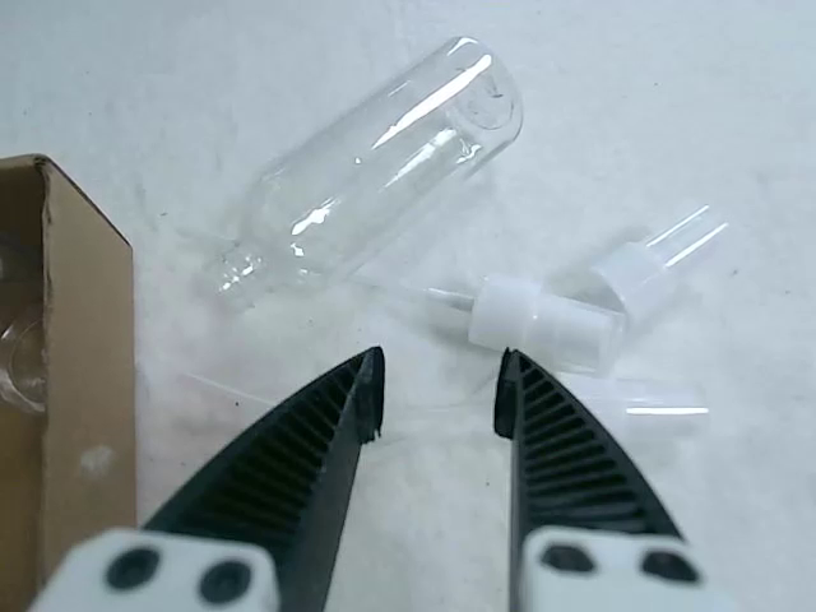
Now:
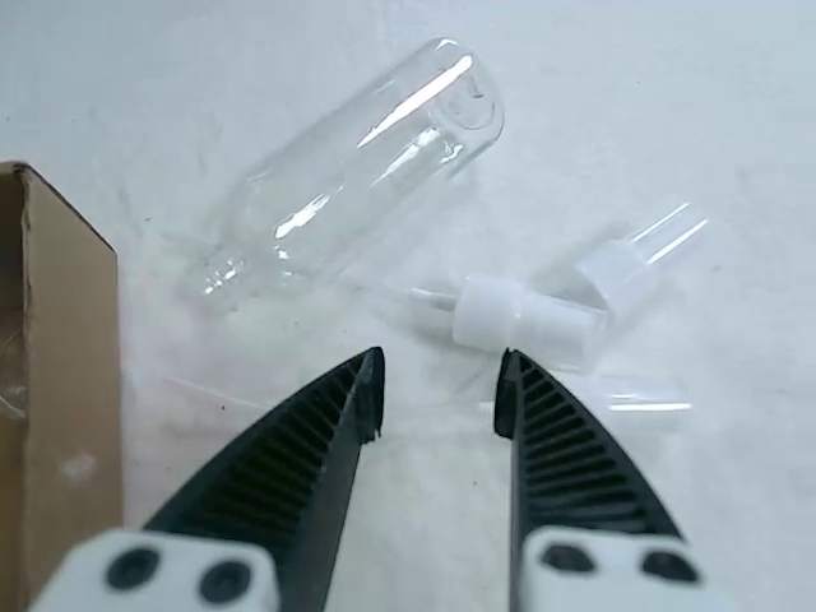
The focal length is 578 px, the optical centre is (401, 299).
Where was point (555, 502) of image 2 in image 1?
on the gripper
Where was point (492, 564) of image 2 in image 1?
[506, 565]
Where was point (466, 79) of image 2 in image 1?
[485, 79]
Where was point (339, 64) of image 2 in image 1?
[357, 62]
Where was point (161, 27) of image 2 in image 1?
[179, 23]
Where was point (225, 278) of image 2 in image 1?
[242, 274]
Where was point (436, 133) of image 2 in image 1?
[453, 132]
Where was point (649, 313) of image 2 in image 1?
[666, 316]
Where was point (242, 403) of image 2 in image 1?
[256, 400]
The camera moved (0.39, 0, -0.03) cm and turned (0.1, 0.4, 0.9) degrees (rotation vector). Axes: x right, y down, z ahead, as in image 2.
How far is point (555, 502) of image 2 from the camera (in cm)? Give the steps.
In image 1: it moves with the camera, so can't triangulate
Estimated depth ≈ 9.1 cm
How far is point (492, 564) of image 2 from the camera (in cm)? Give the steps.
In image 1: (506, 565)
Lens distortion: small
With the camera's turn undone = (506, 565) rotated by (-0.1, -0.4, -0.9) degrees = (506, 564)
Disparity in x = 506 - 492 = 14 px
Pixels from centre = 506 - 401 = 105 px
Depth = (focal length * move right - pixels from centre * move ahead) / disparity = (578 * 0.39 - 105 * (-0.03)) / 14 = (225.42 - (-3.15)) / 14 = 228.57 / 14 = 16.3 cm
